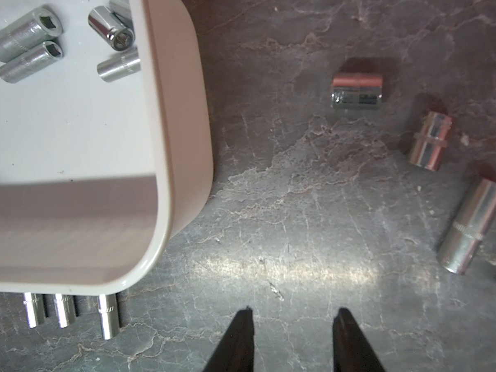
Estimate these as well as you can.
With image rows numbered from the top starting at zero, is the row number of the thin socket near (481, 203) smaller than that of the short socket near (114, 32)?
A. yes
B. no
B. no
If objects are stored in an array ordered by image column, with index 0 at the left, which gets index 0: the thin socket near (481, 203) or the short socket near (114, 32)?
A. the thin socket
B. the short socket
B. the short socket
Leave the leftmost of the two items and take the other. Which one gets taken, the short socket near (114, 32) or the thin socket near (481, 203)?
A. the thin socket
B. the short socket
A. the thin socket
